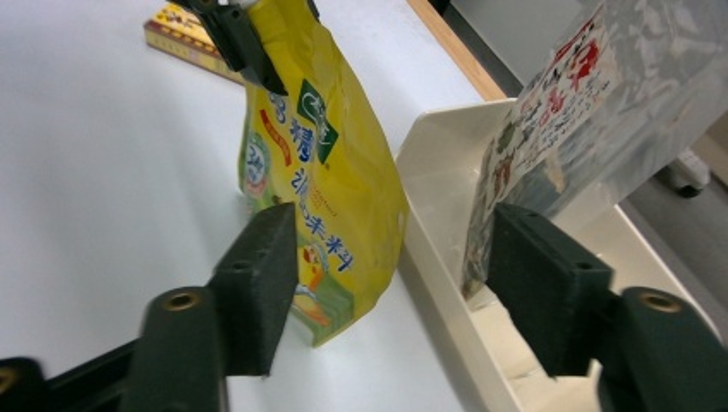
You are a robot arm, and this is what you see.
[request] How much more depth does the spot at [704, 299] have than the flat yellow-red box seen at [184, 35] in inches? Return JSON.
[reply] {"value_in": 34.7}
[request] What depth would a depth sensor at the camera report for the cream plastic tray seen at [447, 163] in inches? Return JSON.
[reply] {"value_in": 14.5}
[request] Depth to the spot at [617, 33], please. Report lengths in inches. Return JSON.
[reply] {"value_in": 6.9}
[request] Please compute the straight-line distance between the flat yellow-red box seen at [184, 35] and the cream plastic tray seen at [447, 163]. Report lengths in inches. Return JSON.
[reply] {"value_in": 11.1}
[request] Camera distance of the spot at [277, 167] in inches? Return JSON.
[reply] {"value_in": 7.4}
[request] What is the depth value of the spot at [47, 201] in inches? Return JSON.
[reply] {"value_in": 10.4}
